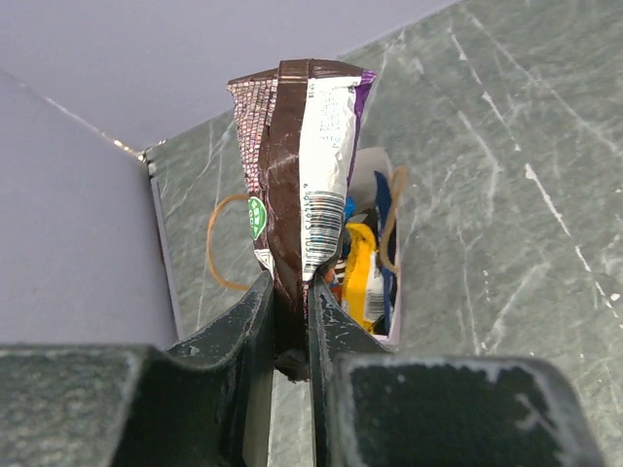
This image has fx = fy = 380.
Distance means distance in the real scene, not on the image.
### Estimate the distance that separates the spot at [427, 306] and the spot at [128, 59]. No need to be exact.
Close to 0.49 m.

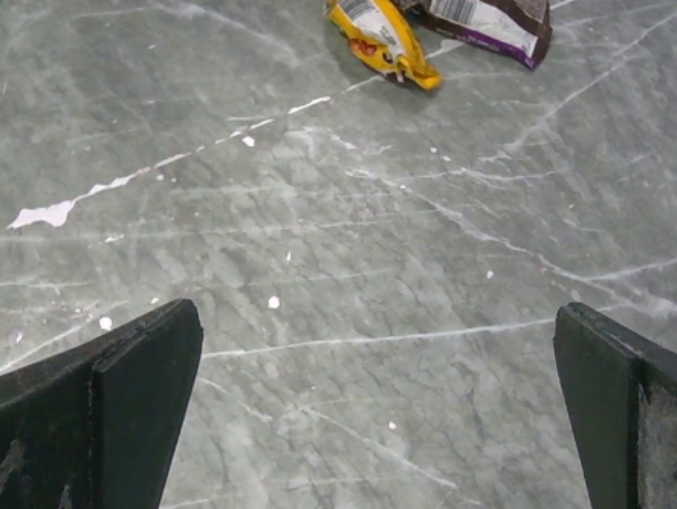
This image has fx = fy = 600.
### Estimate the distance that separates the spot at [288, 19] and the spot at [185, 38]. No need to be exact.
Close to 0.07 m.

